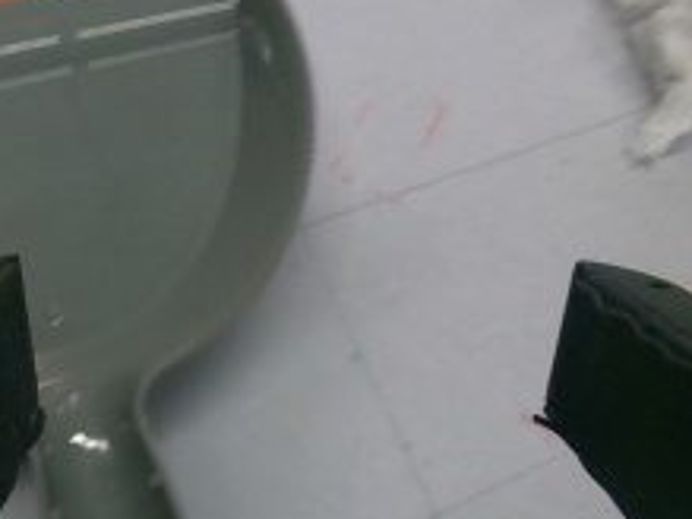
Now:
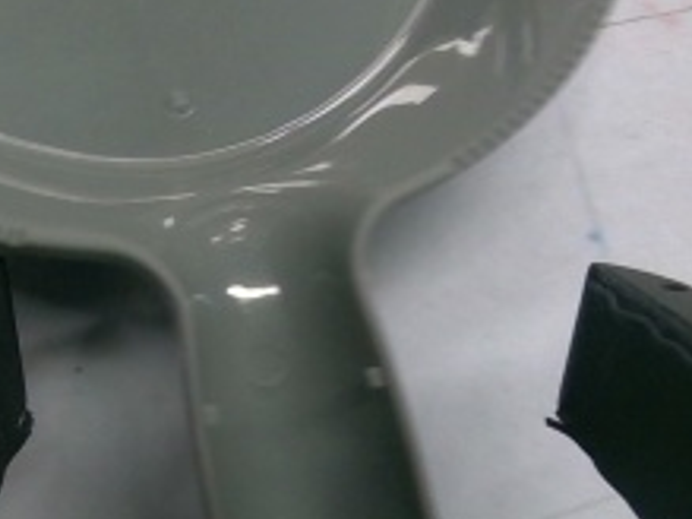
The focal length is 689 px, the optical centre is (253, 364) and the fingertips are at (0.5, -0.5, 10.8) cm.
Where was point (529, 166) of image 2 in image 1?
[302, 315]
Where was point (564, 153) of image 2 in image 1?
[327, 303]
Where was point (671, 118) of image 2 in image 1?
[403, 267]
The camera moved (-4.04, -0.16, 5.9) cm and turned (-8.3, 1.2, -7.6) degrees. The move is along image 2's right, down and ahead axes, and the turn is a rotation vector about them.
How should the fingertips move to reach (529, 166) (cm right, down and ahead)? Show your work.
In image 1: (302, 315)
Lens distortion: small
Without the rotation = (302, 315) rotated by (8.3, -1.2, 7.6) degrees = (301, 220)
Shift in x = 301 − 529 = -228 px
Pixels from centre = 301 − 253 = 48 px
Depth = (focal length × move right − pixels from centre × move ahead) ÷ shift = (689 × (-4.04) − 48 × 5.9) ÷ (-228) = (-2783.56 − 283.2) ÷ (-228) = -3066.76 ÷ (-228) = 13.5 cm
Right of the camera = (x − centre x) × depth ÷ focal length = (529 − 253) × 13.5 ÷ 689 = 5.4 cm
Down from the camera = (y − centre y) × depth ÷ focal length = (166 − 364) × 13.5 ÷ 689 = -3.9 cm
From the fingertips = (right, down, depth) − fingertips = (5.4, -3.9, 13.5) − (0.5, -0.5, 10.8) = (4.9, -3.4, 2.7) cm
Is that point where the fingertips would close? no
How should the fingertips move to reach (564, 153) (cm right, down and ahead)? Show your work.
In image 1: (327, 303)
Lens distortion: small
Without the rotation = (327, 303) rotated by (8.3, -1.2, 7.6) degrees = (328, 211)
Shift in x = 328 − 564 = -236 px
Pixels from centre = 328 − 253 = 75 px
Depth = (focal length × move right − pixels from centre × move ahead) ÷ shift = (689 × (-4.04) − 75 × 5.9) ÷ (-236) = (-2783.56 − 442.5) ÷ (-236) = -3226.06 ÷ (-236) = 13.7 cm
Right of the camera = (x − centre x) × depth ÷ focal length = (564 − 253) × 13.7 ÷ 689 = 6.2 cm
Down from the camera = (y − centre y) × depth ÷ focal length = (153 − 364) × 13.7 ÷ 689 = -4.2 cm
From the fingertips = (right, down, depth) − fingertips = (6.2, -4.2, 13.7) − (0.5, -0.5, 10.8) = (5.7, -3.7, 2.9) cm
Is that point where the fingertips would close? no
